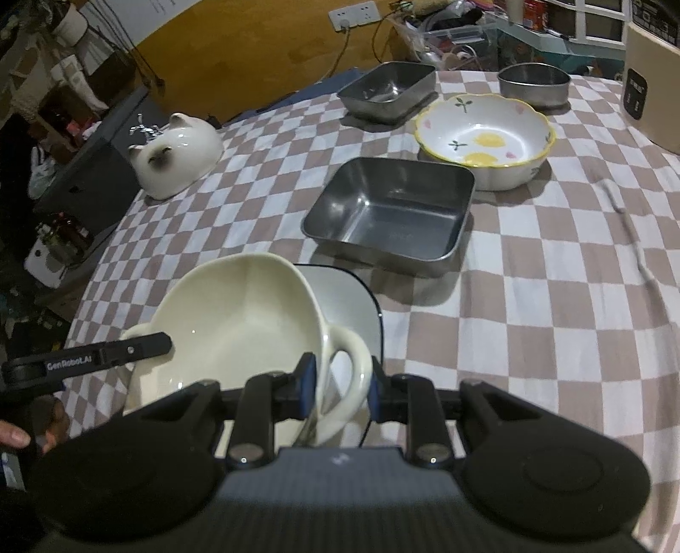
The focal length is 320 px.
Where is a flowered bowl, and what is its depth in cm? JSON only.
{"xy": [485, 136], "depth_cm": 30.1}
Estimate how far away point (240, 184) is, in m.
0.42
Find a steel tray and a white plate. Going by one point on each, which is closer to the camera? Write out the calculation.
Steel tray: pixel (395, 212), depth ≈ 29.7 cm
White plate: pixel (353, 293), depth ≈ 21.7 cm
Comparison: 21.7 < 29.7
Closer to the camera: white plate
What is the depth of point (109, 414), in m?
0.29
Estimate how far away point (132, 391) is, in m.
0.18
